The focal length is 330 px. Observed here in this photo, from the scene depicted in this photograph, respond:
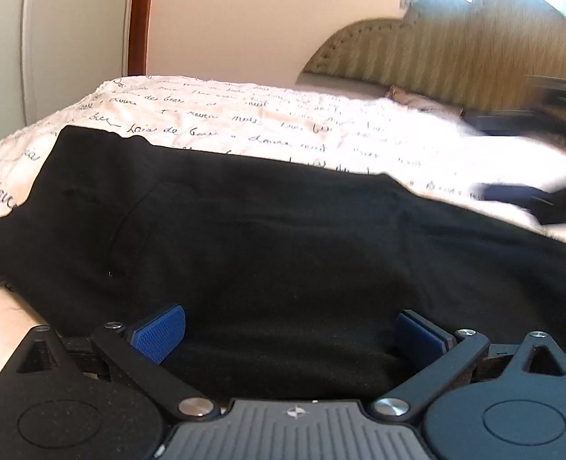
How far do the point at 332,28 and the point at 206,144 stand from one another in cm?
126.3

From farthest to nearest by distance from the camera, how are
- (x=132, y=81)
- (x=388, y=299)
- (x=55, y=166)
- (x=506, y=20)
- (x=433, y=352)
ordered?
(x=506, y=20) > (x=132, y=81) > (x=55, y=166) > (x=388, y=299) > (x=433, y=352)

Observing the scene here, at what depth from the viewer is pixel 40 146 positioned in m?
0.269

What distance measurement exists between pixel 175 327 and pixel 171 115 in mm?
347

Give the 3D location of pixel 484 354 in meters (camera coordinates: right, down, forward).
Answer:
(0.060, 0.037, 0.081)

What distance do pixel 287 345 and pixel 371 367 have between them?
0.126 ft

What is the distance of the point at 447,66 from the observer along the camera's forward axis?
1.291 meters

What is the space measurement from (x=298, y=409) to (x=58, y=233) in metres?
0.187

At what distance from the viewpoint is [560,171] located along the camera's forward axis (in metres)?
0.571

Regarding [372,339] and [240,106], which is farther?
[240,106]

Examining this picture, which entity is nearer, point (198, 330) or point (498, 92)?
point (198, 330)

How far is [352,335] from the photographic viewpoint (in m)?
0.152

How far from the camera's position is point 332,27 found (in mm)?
1262

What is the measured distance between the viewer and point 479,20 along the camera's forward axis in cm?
114.4

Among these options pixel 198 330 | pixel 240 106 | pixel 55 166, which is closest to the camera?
pixel 198 330

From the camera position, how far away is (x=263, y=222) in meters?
0.222

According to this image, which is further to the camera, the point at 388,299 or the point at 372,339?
the point at 388,299

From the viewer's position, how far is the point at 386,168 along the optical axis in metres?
0.348

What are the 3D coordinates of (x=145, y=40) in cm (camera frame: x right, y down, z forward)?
(-63.7, -86.8, 126.0)

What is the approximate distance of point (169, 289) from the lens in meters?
0.161

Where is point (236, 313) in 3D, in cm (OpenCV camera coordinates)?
(-2.2, 4.0, 15.5)

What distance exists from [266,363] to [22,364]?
96mm

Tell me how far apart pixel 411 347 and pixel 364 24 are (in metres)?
1.476
